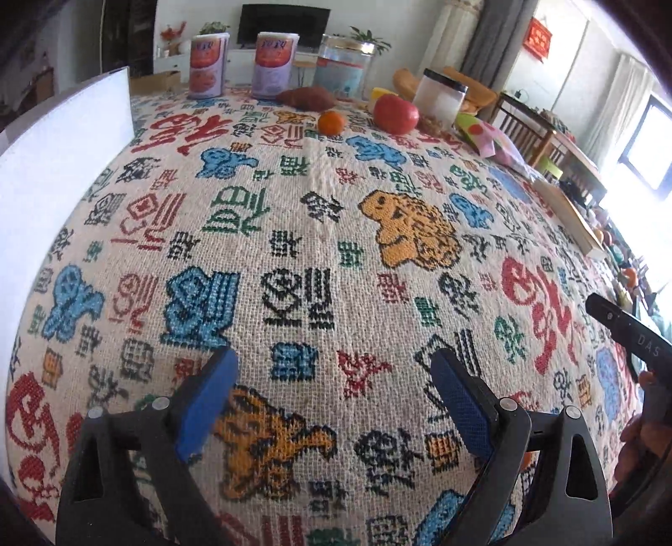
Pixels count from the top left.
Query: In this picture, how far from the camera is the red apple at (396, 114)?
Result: 30 centimetres
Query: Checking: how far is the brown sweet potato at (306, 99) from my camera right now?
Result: 31 centimetres
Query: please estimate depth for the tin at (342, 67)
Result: 30 centimetres
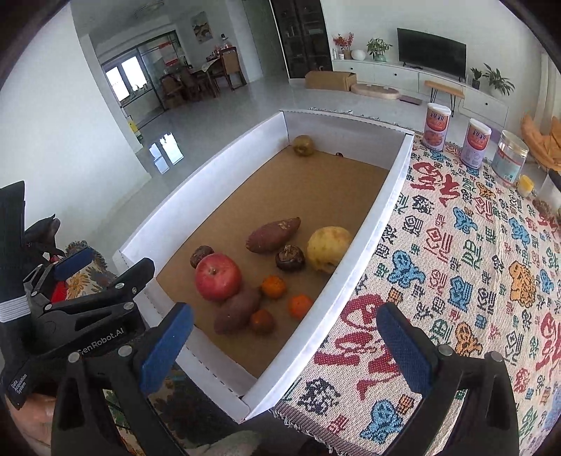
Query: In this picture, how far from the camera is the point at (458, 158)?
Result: 40 centimetres
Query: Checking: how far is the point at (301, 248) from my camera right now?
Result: 33 centimetres
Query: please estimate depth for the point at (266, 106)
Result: 223 centimetres
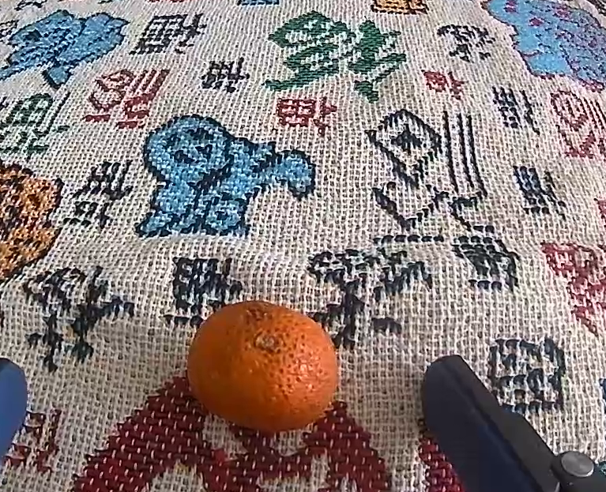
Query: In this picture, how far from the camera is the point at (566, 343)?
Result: 12 centimetres
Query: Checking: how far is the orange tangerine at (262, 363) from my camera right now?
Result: 9 centimetres
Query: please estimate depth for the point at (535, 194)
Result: 16 centimetres
